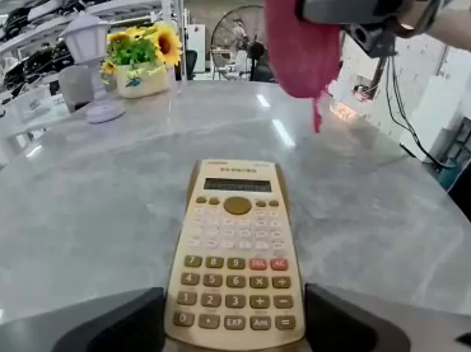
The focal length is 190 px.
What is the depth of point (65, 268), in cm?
11.2
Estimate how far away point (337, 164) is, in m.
0.220
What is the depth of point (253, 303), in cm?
9.2
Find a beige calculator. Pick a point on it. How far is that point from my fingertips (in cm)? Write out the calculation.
Where the fingertips would meet: at (245, 284), depth ≈ 11.0 cm
Beige calculator: at (234, 285), depth ≈ 9.8 cm
Ahead = object depth - fingertip depth = 9.8 - 11.0 = -1.2 cm
Right of the fingertips ≈ -0.6 cm
Down from the fingertips ≈ -0.5 cm
Distance = √(ahead² + right² + down²) = √((-1.2)² + (-0.6)² + (-0.5)²) = 1.4 cm
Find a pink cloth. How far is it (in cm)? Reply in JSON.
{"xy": [306, 56], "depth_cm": 14.1}
